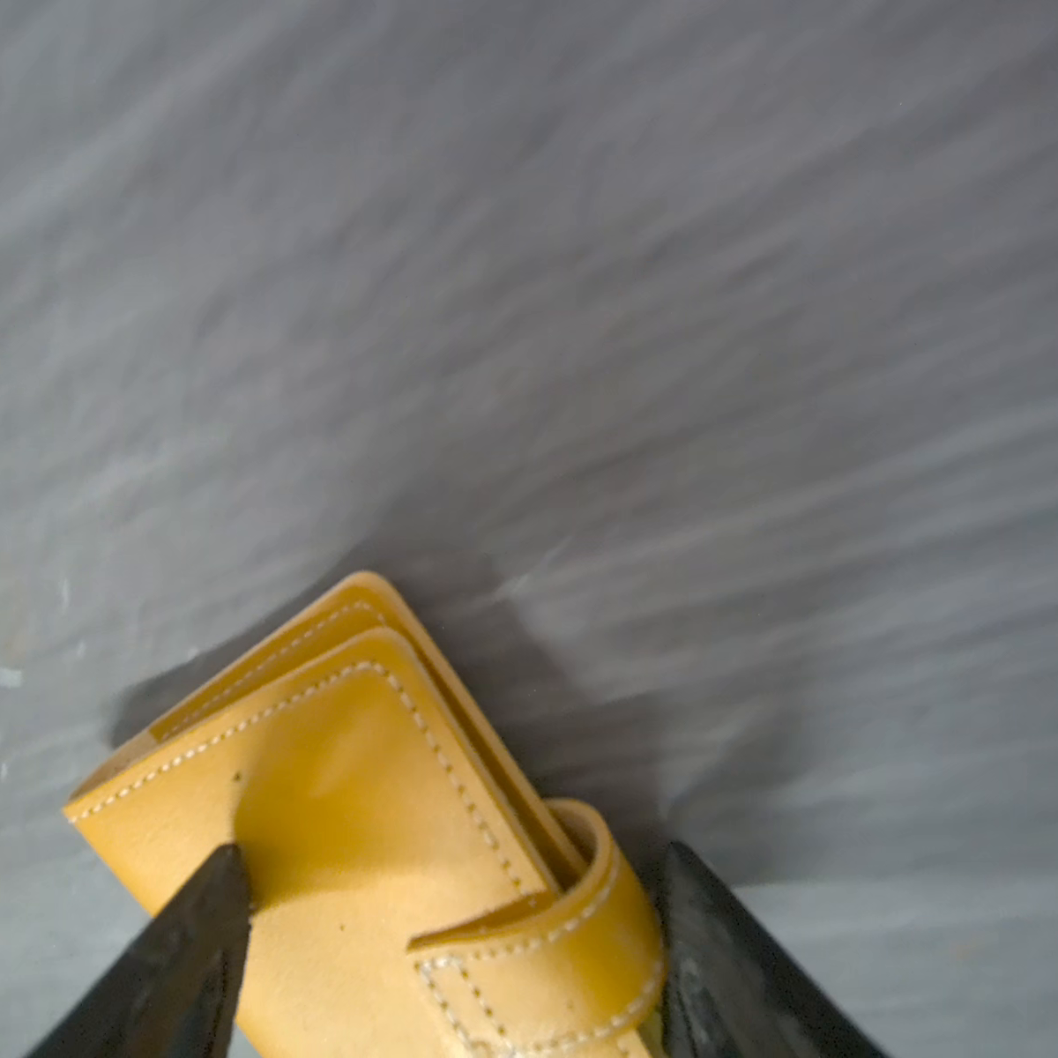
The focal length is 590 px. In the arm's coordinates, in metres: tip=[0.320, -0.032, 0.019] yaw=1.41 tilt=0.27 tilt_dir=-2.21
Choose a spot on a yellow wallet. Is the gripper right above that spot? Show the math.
Yellow wallet: pixel (452, 927)
Going straight down, the gripper lands at: (451, 870)
Offset right in the image ≈ 0.003 m
Offset up in the image ≈ 0.001 m
Image right, in the arm's axes = (cos(yaw), sin(yaw)) = (cos(1.41), sin(1.41)) = (0.160, 0.987)
Image up, in the arm's axes = (-sin(yaw), cos(yaw)) = (-0.987, 0.160)
Move = offset right × image right + offset up × image up = 0.003 × (0.160, 0.987) + 0.001 × (-0.987, 0.160) = (-0.001, 0.003) m
Target = tip + move = (0.320, -0.032) + (-0.001, 0.003) = (0.319, -0.029) m
Length of the move = √((-0.001)² + 0.003²) = 0.003 m
Lined up (within 0.02 m)? 0.003 < 0.02, so yes
